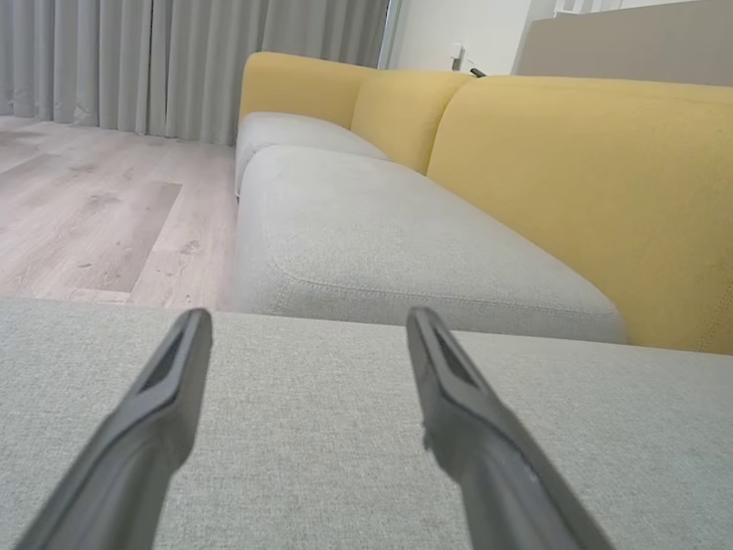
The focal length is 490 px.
Question: Tell me the distance between the surface at (142, 40) and the surface at (530, 355).
[a] 110.4 cm
[b] 196.2 cm
[c] 619.2 cm
[d] 348.5 cm
Answer: [d]

Question: In this image, which is closer: the surface at (401, 431) or the surface at (142, 40)?
[a] the surface at (142, 40)
[b] the surface at (401, 431)
Answer: [b]

Question: Now determine: the surface at (530, 355) or the surface at (35, 320), which is farther from the camera?
[a] the surface at (530, 355)
[b] the surface at (35, 320)
Answer: [a]

